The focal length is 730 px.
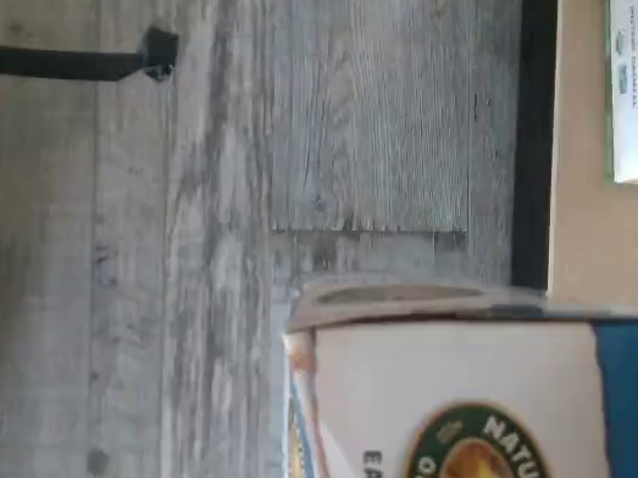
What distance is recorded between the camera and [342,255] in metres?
0.49

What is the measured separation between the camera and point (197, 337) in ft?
1.59

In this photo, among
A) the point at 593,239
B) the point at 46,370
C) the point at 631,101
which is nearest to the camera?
the point at 631,101

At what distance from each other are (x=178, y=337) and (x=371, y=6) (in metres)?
0.26

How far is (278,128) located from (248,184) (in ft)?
0.14

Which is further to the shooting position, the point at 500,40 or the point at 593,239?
the point at 500,40

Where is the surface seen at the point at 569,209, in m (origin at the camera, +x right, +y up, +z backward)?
(0.141, 0.017, -0.421)

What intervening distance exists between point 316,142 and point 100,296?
17.6cm

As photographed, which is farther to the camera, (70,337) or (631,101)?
(70,337)

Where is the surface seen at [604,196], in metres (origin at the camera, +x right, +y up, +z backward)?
(0.161, 0.024, -0.421)

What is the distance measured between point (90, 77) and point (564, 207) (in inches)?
12.24

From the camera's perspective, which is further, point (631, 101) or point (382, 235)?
point (382, 235)

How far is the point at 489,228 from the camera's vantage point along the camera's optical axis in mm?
498

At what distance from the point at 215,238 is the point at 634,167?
0.839 feet

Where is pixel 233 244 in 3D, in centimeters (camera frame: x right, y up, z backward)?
(-5.7, -0.4, -48.8)

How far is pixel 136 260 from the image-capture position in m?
0.48

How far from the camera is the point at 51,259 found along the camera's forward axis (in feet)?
1.58

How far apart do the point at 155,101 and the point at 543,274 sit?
270 millimetres

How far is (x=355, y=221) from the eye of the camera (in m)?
0.49

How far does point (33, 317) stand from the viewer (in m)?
0.48

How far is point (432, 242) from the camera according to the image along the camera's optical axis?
1.624ft

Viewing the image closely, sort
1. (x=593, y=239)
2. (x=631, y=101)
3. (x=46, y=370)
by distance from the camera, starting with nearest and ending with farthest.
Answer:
(x=631, y=101) < (x=593, y=239) < (x=46, y=370)

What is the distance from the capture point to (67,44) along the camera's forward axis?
0.49 m
